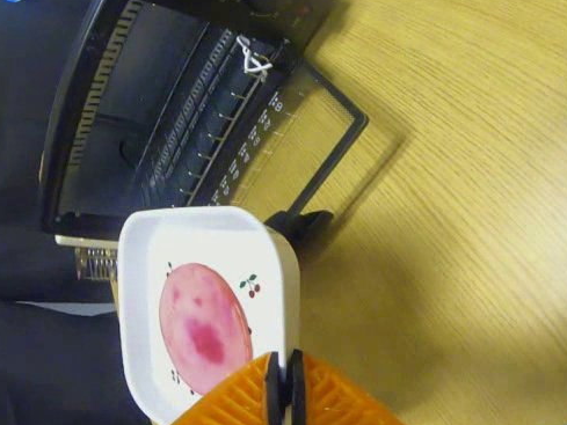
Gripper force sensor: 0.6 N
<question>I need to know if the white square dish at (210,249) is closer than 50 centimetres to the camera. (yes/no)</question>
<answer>yes</answer>
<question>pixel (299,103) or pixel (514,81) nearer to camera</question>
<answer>pixel (514,81)</answer>
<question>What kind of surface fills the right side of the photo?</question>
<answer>A light wood-grain tabletop</answer>
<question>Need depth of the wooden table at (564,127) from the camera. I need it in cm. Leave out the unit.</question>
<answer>15.4</answer>
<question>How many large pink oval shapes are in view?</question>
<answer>One</answer>
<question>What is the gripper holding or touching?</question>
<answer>A white dish</answer>
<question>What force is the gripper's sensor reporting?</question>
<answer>The gripper's force sensor reports 0.6 N.</answer>
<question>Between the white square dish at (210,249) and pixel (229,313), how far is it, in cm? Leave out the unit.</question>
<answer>4.0</answer>
